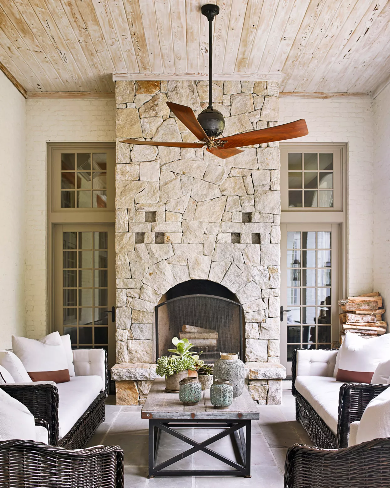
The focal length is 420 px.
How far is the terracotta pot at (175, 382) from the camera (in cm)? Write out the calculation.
Edge pixels: (165, 391), (187, 370)
Physical span ≈ 24.9 cm
Span in the image = √((187 − 165)² + (391 − 370)²) = 30 px
Depth = focal length × physical span ÷ span in the image = 420 × 24.9 ÷ 30 = 348.6 cm
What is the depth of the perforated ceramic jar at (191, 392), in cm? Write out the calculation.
Edge pixels: (190, 377), (190, 405)
Physical span ≈ 20.5 cm
Span in the image = 405 − 377 = 28 px
Depth = focal length × physical span ÷ span in the image = 420 × 20.5 ÷ 28 = 307.5 cm
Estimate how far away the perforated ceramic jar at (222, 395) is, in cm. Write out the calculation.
Edge pixels: (221, 378), (221, 409)
Physical span ≈ 21.5 cm
Span in the image = 409 − 378 = 31 px
Depth = focal length × physical span ÷ span in the image = 420 × 21.5 ÷ 31 = 291.3 cm
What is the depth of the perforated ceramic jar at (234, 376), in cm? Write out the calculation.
Edge pixels: (233, 353), (233, 397)
Physical span ≈ 34.3 cm
Span in the image = 397 − 353 = 44 px
Depth = focal length × physical span ÷ span in the image = 420 × 34.3 ÷ 44 = 327.4 cm
